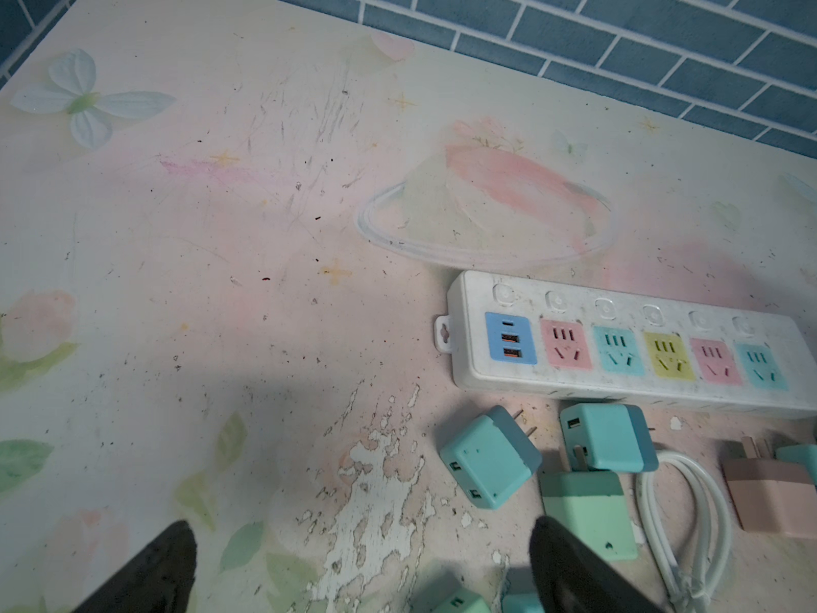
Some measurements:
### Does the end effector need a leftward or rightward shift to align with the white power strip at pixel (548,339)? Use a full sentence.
The white power strip lies to the gripper's right.

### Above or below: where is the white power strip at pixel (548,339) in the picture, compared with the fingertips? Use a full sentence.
In the picture, the white power strip at pixel (548,339) is above the fingertips.

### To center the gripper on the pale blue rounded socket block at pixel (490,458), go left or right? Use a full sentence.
Measured against the claw, the pale blue rounded socket block at pixel (490,458) lies right.

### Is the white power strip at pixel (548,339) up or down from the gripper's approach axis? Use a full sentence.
In the gripper's own frame, pointing straight at the white power strip at pixel (548,339) requires the gripper to move down.

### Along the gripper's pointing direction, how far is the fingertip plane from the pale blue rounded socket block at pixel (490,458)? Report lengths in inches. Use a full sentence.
Looking down the gripper's axis, the fingertips are behind the pale blue rounded socket block at pixel (490,458) by 3.5 inches.

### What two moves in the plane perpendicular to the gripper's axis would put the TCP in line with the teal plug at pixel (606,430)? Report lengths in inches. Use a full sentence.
In gripper coordinates, pointing the fingers straight at the teal plug at pixel (606,430) calls for a shift of 6.5 inches to the right and 2.6 inches down.

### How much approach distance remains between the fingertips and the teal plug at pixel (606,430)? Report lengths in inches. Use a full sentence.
Counting only the direction the gripper points, the teal plug at pixel (606,430) is ahead of the jaw tips by 4.4 inches.

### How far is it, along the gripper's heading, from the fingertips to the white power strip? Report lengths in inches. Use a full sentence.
In the gripper's forward direction, the gap from the tips to the white power strip measures 6.0 inches.

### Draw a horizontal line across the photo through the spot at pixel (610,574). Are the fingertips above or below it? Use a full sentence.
In the photo, the fingertips are above the spot at pixel (610,574).

